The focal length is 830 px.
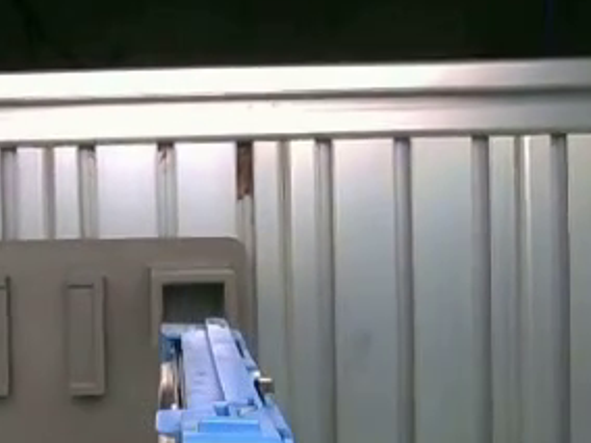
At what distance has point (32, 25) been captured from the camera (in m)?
1.191

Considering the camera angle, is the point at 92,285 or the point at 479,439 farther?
the point at 479,439

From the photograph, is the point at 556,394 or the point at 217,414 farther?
the point at 556,394

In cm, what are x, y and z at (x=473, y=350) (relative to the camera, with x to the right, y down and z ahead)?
(8.8, 6.5, 43.9)

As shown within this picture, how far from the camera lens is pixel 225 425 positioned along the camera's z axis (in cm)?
15.1

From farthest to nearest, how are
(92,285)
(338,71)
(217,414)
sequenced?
(338,71), (92,285), (217,414)

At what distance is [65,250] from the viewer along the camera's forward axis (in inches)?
15.60

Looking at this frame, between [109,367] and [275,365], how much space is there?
0.273 ft

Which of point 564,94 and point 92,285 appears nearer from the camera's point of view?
point 92,285

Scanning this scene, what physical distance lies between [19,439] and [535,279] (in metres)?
0.273

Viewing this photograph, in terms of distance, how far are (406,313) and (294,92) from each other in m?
0.126

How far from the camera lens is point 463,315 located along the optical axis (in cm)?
43.7

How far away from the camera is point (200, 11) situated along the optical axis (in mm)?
1228

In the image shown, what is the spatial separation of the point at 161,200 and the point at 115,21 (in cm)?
87.1

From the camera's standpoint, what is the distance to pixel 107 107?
40.7 centimetres

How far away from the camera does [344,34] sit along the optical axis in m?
1.264

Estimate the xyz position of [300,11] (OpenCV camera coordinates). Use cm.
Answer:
(0.5, -31.6, 125.1)

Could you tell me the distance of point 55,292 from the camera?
1.295 feet

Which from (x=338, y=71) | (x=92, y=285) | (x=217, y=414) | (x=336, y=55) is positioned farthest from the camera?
(x=336, y=55)

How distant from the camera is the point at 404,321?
1.425 feet

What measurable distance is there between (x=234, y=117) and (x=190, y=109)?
2.2 cm

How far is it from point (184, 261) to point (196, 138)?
6.3cm

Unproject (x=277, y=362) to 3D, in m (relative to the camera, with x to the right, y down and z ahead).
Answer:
(-0.010, 0.071, 0.422)
